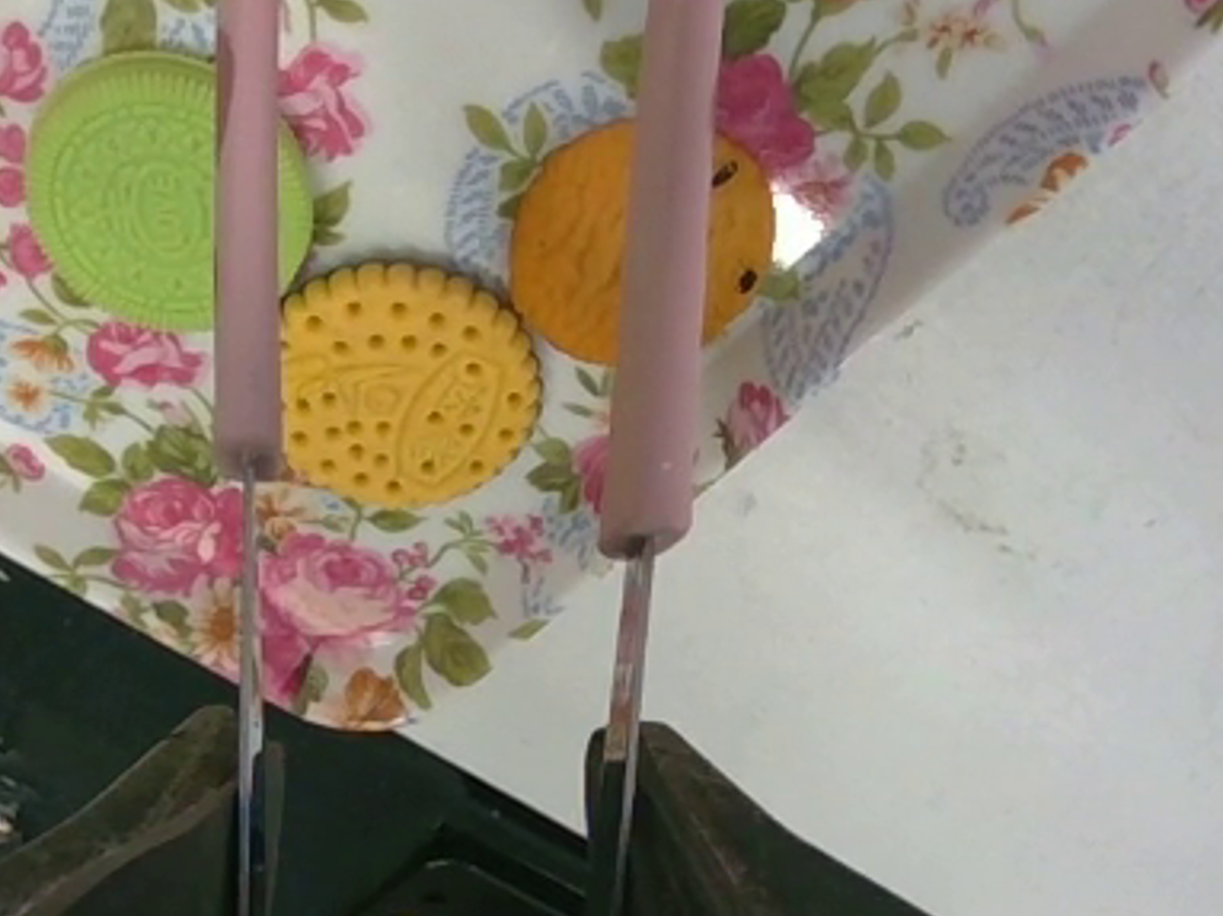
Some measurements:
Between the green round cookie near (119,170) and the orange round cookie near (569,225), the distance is 7 centimetres.
